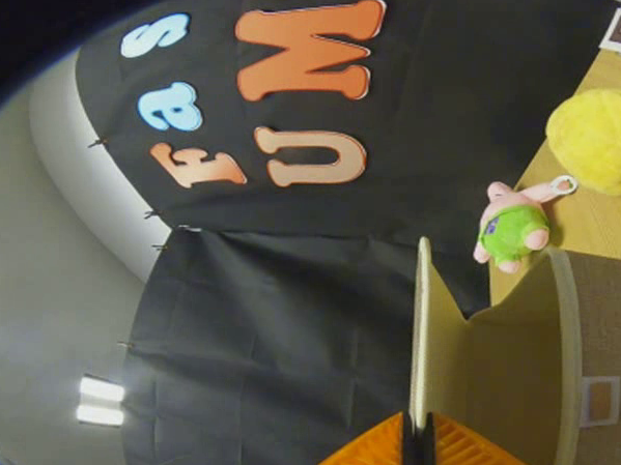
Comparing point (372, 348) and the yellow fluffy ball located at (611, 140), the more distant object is point (372, 348).
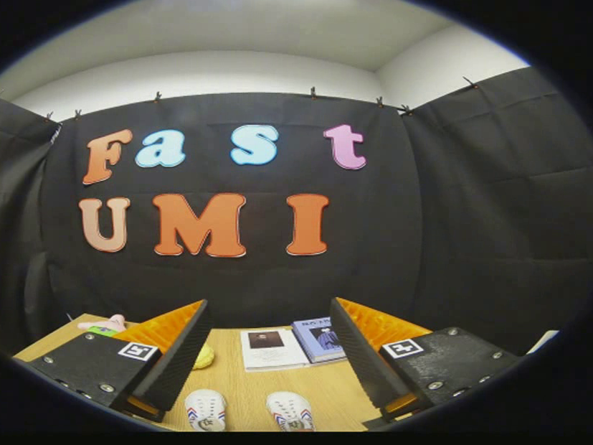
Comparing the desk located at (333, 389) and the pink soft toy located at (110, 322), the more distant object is the pink soft toy.
